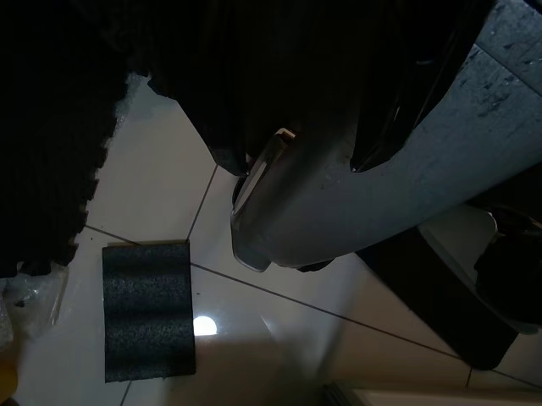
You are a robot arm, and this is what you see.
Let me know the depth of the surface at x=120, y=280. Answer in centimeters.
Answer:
approximately 52.1 centimeters
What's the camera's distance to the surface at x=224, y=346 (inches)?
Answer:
approximately 21.8 inches
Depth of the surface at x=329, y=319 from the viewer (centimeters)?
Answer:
approximately 58.7 centimeters
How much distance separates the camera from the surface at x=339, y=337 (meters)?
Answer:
approximately 0.587 meters
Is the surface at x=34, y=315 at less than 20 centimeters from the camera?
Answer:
no
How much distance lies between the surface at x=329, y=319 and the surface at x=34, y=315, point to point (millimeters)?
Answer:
approximately 465 millimeters
